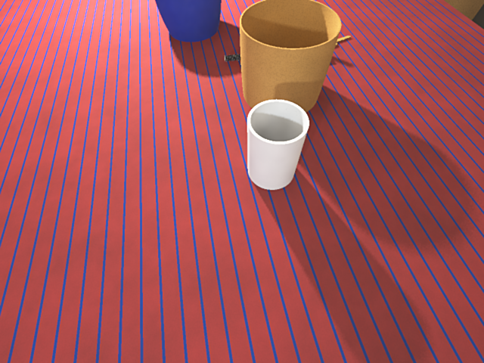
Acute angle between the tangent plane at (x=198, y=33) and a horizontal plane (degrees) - 76°
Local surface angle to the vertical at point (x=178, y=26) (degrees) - 10°
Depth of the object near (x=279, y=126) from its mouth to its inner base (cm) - 7.2 cm
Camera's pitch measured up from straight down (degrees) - 31°
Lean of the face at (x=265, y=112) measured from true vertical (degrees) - 0°
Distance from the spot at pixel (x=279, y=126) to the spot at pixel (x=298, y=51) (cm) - 7.5 cm
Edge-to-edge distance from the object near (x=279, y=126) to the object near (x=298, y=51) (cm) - 5.3 cm
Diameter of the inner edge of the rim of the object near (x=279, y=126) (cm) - 4.9 cm
